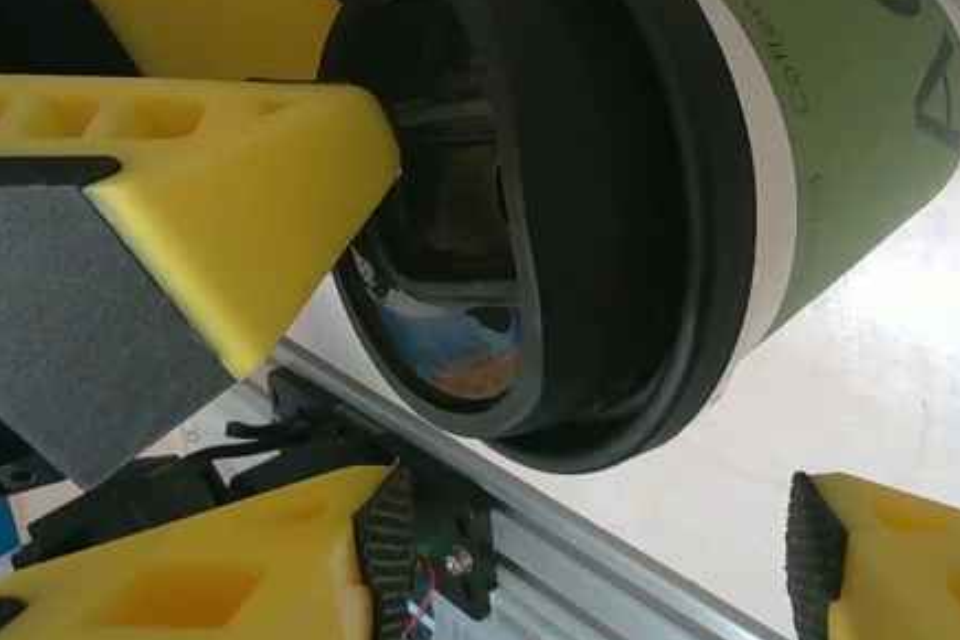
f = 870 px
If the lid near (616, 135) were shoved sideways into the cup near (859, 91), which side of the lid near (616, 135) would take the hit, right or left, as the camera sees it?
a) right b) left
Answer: a
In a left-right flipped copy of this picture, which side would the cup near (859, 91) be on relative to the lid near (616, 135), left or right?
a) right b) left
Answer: b
